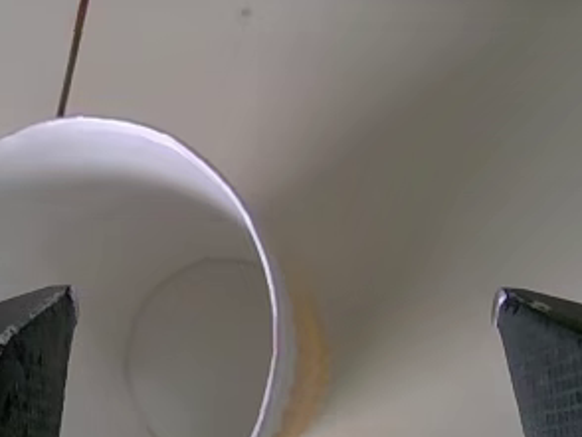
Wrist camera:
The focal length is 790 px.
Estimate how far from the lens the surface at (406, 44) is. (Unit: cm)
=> ~19.4 cm.
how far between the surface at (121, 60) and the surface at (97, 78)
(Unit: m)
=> ~0.008 m.
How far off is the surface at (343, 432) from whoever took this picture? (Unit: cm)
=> ~18.0 cm.
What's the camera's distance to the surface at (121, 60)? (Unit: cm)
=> ~21.2 cm.
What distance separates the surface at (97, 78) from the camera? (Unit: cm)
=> ~21.3 cm.
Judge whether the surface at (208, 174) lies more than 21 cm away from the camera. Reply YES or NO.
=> NO.
